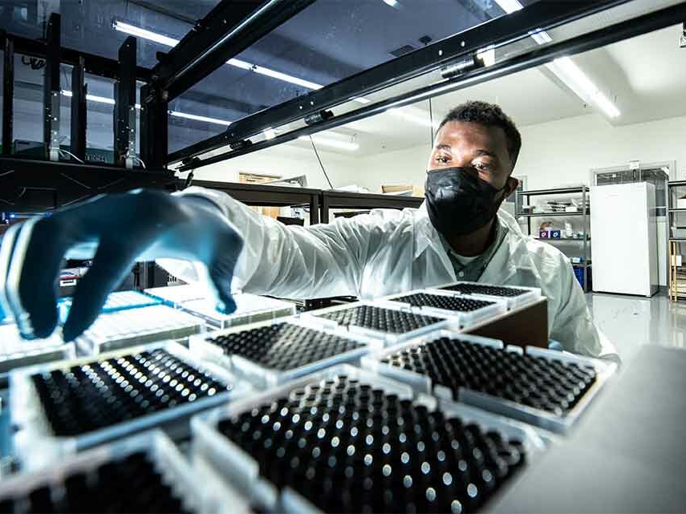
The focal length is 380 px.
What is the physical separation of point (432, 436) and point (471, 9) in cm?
89

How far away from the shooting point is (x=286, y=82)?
1348 millimetres

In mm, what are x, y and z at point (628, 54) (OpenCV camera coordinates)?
(3059, -2164, 4079)

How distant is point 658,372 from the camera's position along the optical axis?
1.33 feet

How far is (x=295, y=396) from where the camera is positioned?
0.44 metres

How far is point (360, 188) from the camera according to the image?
8.78 ft

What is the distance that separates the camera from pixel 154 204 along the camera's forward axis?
509mm

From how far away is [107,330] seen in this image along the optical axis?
2.22 feet

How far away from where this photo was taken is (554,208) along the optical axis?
22.4ft

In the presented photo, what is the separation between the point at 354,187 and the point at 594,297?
5102 millimetres

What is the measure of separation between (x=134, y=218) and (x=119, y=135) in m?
1.11

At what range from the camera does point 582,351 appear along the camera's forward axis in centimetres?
136

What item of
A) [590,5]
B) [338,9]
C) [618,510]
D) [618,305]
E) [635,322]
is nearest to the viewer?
[618,510]

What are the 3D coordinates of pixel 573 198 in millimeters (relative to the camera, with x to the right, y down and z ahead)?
(4260, -1082, 7058)

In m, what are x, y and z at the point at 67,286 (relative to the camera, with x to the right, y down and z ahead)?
(-0.98, 0.11, 1.39)

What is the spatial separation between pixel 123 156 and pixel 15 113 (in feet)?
1.58

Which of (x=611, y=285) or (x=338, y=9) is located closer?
(x=338, y=9)

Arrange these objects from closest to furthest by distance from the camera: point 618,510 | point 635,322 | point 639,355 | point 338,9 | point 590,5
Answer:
1. point 618,510
2. point 639,355
3. point 590,5
4. point 338,9
5. point 635,322

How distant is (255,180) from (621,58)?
19.8 ft

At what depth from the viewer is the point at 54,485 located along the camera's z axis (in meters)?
0.28

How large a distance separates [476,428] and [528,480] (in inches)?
5.2

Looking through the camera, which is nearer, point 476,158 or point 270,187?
point 476,158

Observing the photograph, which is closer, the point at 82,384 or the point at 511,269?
the point at 82,384
